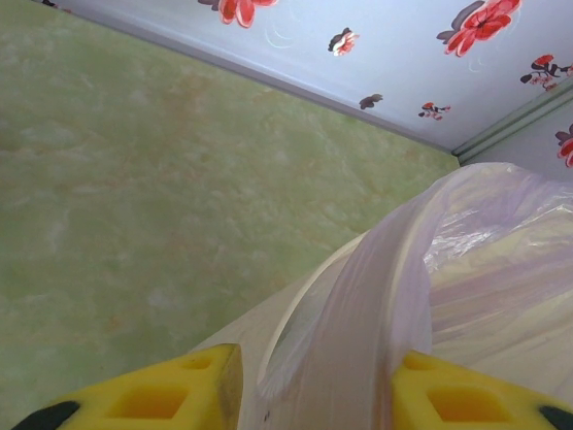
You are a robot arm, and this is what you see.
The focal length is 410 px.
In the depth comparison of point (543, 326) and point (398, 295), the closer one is point (398, 295).
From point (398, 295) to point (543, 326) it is 6.5 in.
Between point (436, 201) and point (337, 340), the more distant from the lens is point (436, 201).
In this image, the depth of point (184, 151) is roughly 17.6 in.
